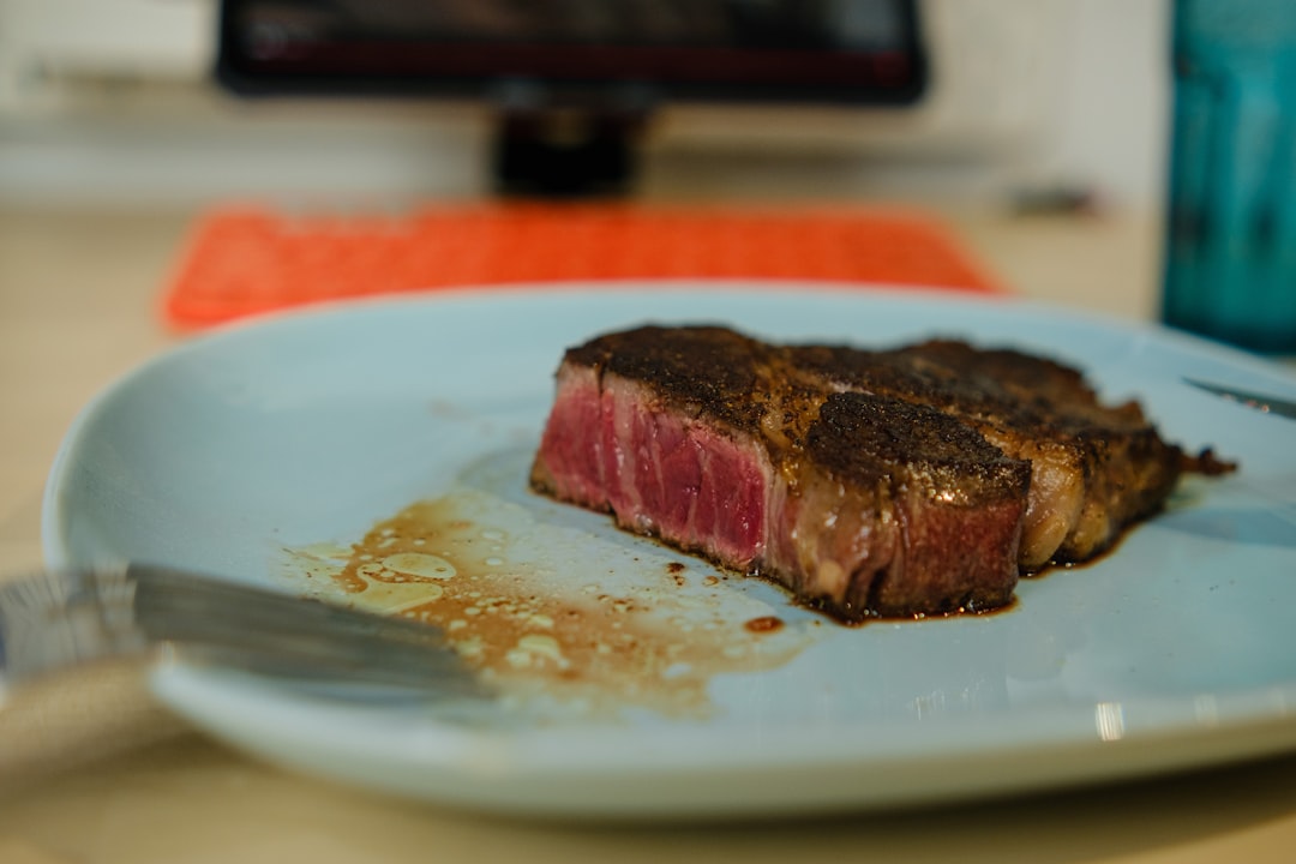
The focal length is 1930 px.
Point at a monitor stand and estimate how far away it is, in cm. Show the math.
Position in the image: (568, 145)
Opposite edges: (495, 151), (641, 137)
Apparent span = √((641 − 495)² + (151 − 137)²) = 147 px
Physical span ≈ 5.5 cm
Distance = focal length × physical span / apparent span = 1930 × 5.5 / 147 = 72.2 cm
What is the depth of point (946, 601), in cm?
31.6
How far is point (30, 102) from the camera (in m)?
0.719
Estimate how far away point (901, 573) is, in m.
0.313
